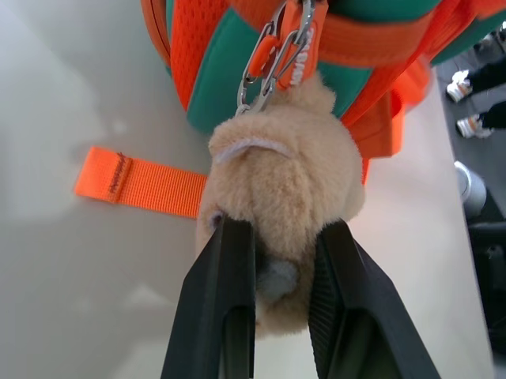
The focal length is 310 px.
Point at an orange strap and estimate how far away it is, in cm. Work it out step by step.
Pixel: (115, 178)
Edge pixels: (134, 206), (146, 161)
Span in the image = √((146 - 134)² + (206 - 161)²) = 47 px
Real span ≈ 2.2 cm
Distance = focal length × real span / span in the image = 310 × 2.2 / 47 = 14.5 cm
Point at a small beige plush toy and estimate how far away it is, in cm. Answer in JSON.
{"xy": [285, 175], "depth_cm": 7.3}
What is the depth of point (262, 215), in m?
0.075
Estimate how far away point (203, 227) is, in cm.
8.5
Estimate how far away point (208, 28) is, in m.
0.099
